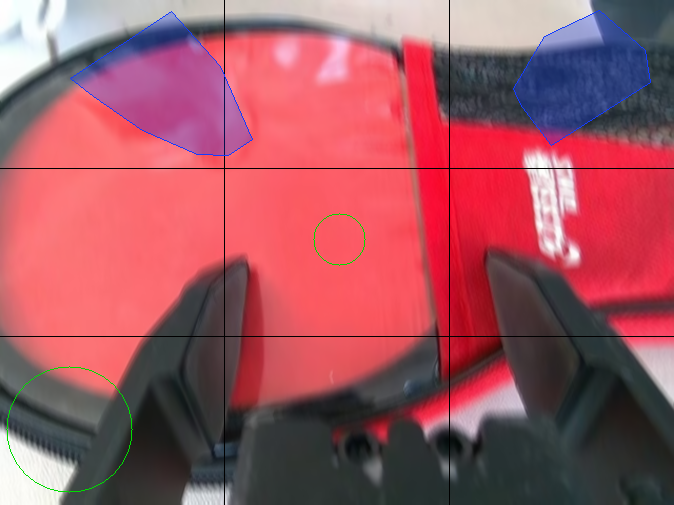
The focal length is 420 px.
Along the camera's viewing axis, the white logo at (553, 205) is 5.4 inches out.
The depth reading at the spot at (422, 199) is 5.4 inches.
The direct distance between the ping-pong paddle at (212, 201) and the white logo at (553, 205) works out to 4.5 inches.
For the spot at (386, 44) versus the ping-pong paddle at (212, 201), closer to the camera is the ping-pong paddle at (212, 201).
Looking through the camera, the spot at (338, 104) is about 6.3 inches away.
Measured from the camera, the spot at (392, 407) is 4.3 inches away.
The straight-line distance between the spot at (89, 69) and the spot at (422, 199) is 5.8 inches.
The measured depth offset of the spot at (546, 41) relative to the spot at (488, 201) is 3.0 inches.
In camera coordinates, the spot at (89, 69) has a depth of 6.7 inches.
